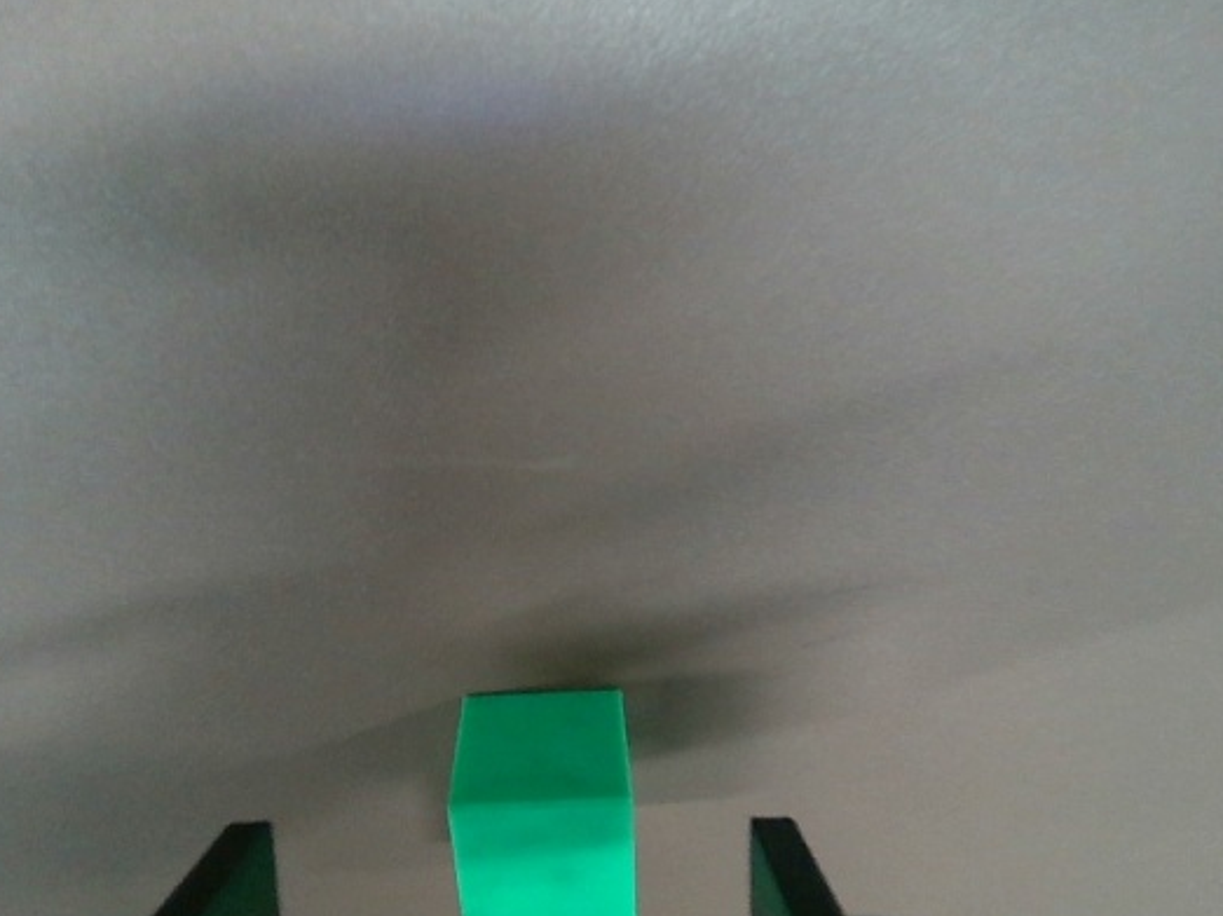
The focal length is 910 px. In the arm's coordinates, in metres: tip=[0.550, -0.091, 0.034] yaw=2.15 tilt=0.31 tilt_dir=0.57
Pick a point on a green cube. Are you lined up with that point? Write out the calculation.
Green cube: pixel (549, 809)
Spot straight below the gripper: (515, 806)
Offset right in the image: about 0.006 m
Offset up in the image: about 0.001 m
Image right, in the arm's axes = (cos(yaw), sin(yaw)) = (cos(2.15), sin(2.15)) = (-0.547, 0.837)
Image up, in the arm's axes = (-sin(yaw), cos(yaw)) = (-0.837, -0.547)
Move = offset right * image right + offset up * image up = 0.006 * (-0.547, 0.837) + 0.001 * (-0.837, -0.547) = (-0.004, 0.004) m
New position = tip + move = (0.550, -0.091) + (-0.004, 0.004) = (0.546, -0.087) m
Length of the move = sqrt((-0.004)^2 + 0.004^2) = 0.006 m
Lined up (within 0.02 m)? 0.006 < 0.02, so yes
